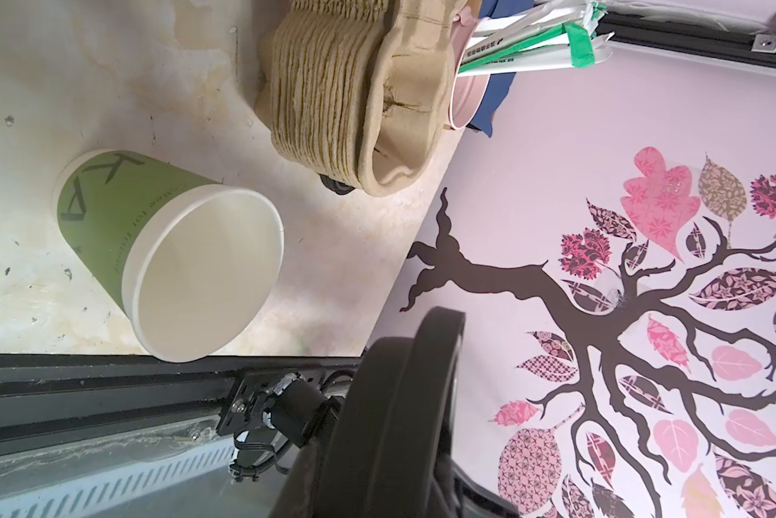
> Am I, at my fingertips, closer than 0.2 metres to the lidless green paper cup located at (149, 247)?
yes
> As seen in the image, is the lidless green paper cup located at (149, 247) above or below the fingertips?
above
